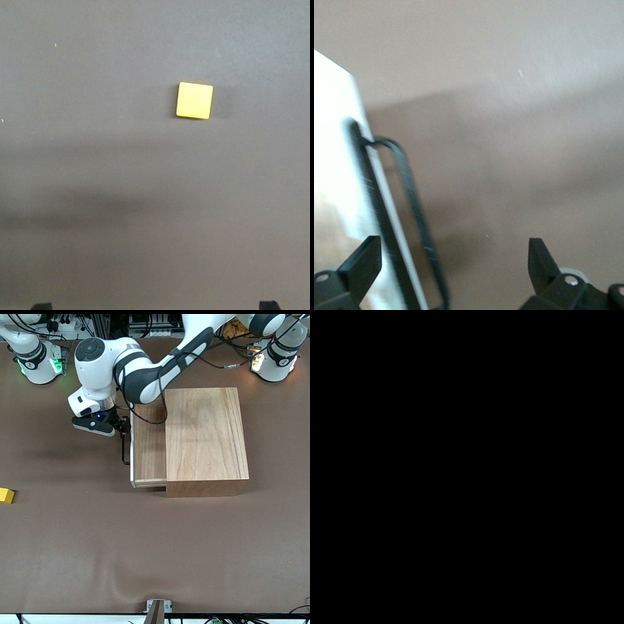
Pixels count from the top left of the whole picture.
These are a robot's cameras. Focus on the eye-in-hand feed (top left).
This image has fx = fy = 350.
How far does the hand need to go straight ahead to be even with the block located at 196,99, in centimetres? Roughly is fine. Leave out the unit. 38
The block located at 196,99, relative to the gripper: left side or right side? right
